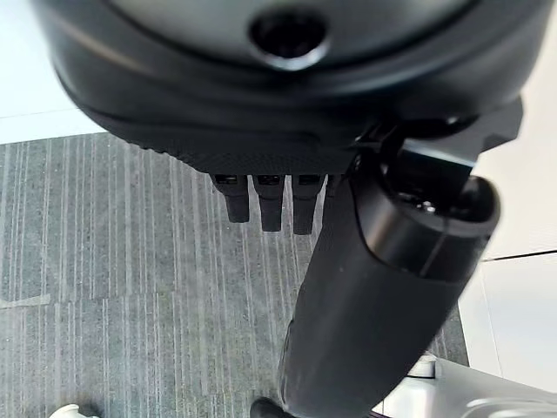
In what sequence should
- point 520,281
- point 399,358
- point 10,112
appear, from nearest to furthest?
point 399,358 < point 520,281 < point 10,112

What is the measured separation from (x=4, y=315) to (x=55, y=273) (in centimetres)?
15.4

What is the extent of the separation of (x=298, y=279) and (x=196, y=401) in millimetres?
343

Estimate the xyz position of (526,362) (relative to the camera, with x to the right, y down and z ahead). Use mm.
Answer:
(381, 229, 421)

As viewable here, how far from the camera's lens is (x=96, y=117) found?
0.058m

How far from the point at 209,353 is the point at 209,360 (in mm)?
15

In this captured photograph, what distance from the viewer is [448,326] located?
58.4cm

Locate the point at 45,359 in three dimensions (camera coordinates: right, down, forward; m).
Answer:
(-0.549, 0.308, 0.579)

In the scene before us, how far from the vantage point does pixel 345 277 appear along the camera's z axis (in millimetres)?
63

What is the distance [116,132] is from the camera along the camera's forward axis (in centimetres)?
6.1

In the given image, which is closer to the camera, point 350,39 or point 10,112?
point 350,39

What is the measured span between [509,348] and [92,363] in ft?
2.722

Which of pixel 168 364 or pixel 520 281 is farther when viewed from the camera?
pixel 168 364

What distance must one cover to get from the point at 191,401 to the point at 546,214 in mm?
733

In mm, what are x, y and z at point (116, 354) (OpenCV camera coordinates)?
(-385, 294, 579)

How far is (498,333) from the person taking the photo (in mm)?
475

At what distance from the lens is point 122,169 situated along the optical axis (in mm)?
627

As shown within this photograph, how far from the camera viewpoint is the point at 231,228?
24.09 inches

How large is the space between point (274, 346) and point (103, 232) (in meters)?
0.468

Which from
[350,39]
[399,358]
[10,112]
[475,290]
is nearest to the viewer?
[350,39]

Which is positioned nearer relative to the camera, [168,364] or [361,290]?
[361,290]

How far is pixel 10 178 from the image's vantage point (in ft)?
2.081

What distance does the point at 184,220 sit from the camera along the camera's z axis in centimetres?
60.9
